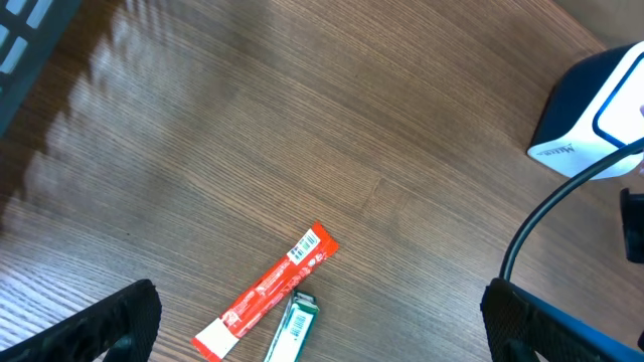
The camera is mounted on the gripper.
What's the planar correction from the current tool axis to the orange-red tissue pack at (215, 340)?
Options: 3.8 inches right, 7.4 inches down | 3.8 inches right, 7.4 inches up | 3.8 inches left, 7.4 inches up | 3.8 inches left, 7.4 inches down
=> 3.8 inches left, 7.4 inches down
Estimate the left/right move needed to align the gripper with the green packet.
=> 0.7 inches left
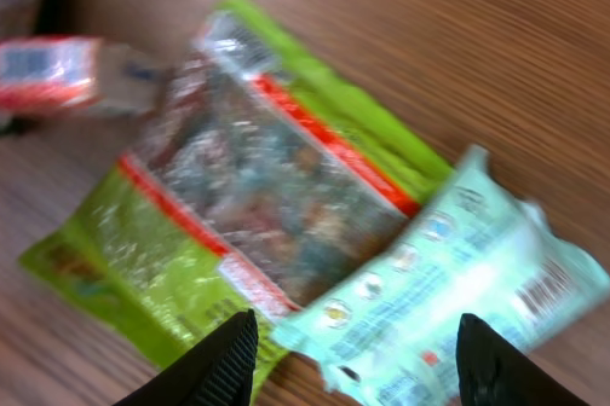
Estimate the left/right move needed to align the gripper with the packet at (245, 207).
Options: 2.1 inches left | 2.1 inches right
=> 2.1 inches left
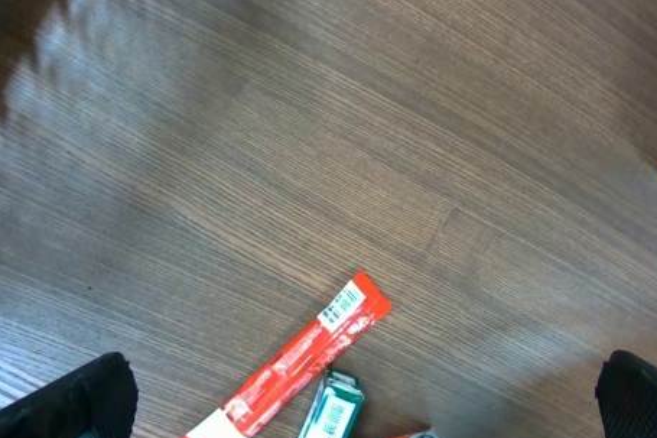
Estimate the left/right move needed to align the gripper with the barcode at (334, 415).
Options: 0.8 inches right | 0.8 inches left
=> 0.8 inches left
